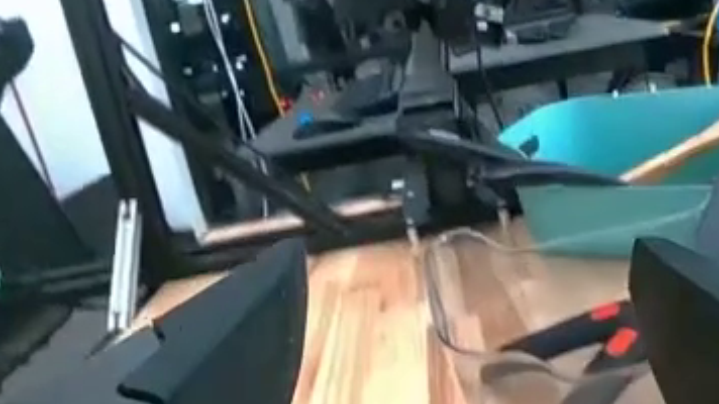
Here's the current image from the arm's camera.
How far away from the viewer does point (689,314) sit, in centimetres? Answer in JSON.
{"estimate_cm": 8.5}

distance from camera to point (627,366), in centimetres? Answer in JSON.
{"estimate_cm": 34.5}

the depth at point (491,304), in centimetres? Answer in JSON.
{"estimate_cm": 57.1}

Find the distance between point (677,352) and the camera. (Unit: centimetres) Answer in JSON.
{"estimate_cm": 8.9}

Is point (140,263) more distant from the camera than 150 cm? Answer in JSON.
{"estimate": false}

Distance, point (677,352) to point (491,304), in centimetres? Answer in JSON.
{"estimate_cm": 49.2}

